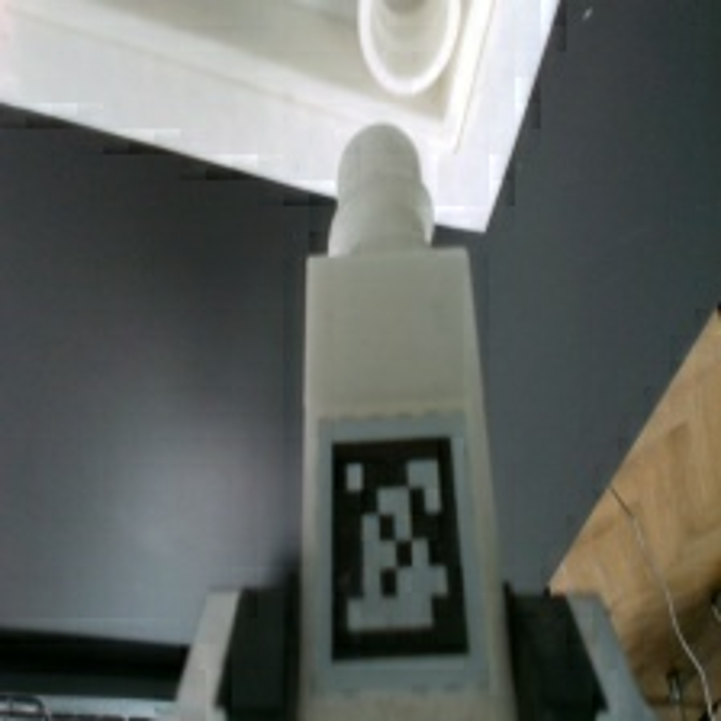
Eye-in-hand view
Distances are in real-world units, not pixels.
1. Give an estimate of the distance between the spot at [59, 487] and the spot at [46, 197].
It's about 5.2 inches.
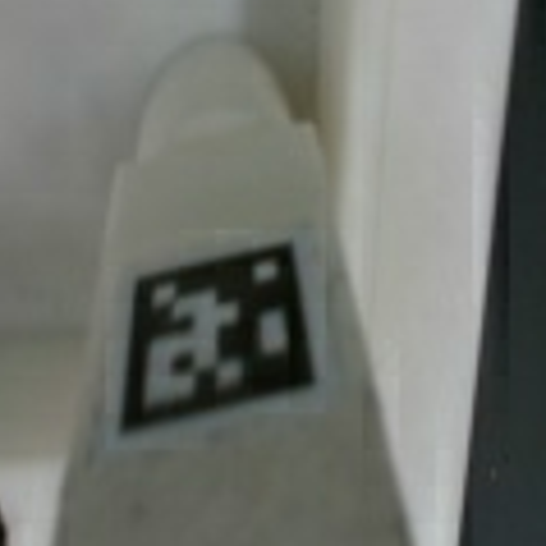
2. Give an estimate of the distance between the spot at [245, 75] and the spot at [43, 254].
It's about 1.8 inches.
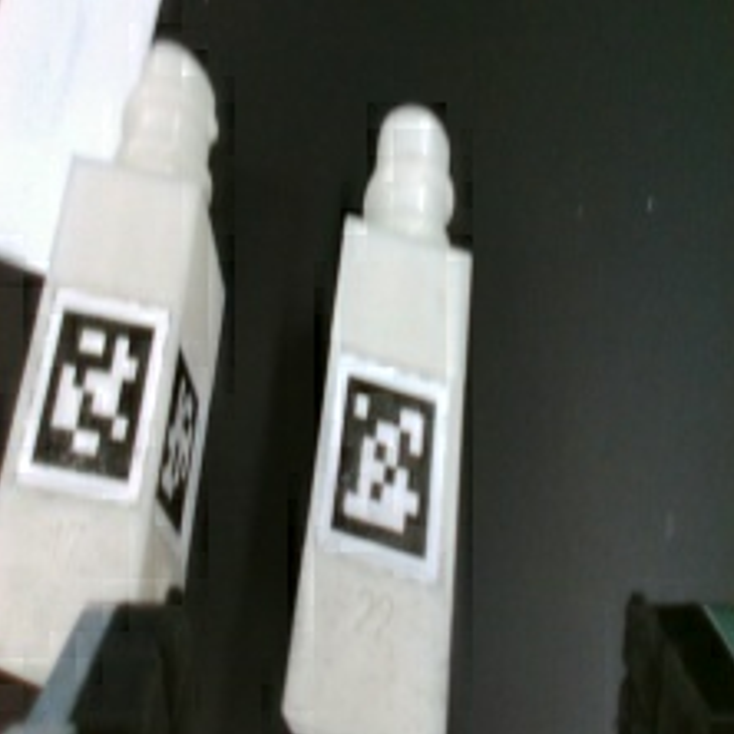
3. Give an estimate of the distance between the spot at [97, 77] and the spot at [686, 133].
It's about 7.1 inches.
